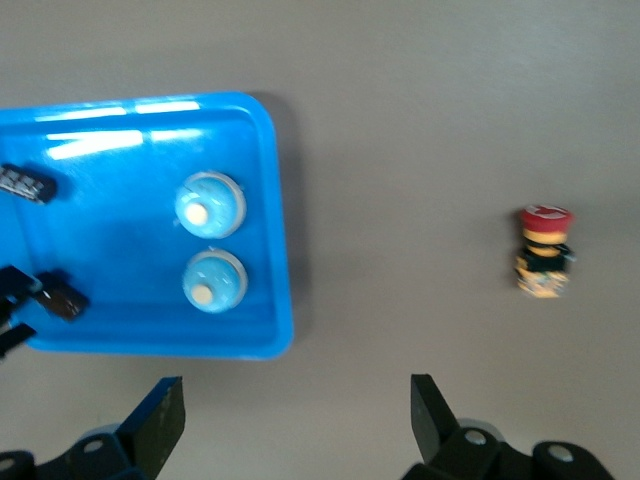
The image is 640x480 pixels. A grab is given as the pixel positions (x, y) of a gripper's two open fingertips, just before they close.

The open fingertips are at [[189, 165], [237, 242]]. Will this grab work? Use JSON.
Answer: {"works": true}

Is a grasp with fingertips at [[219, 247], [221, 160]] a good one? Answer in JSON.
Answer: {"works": true}

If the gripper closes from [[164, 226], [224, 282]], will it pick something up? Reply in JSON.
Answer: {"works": false, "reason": "finger_hits_object"}

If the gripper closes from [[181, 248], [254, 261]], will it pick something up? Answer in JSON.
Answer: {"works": false, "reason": "slips"}

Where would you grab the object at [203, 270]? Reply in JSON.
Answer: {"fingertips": [[188, 253], [248, 306]]}

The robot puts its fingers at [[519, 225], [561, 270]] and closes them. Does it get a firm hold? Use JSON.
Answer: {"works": false, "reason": "finger_hits_object"}

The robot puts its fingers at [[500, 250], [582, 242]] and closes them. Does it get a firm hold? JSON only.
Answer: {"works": true}

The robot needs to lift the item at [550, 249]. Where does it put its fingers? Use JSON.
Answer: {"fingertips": [[506, 250], [576, 245]]}

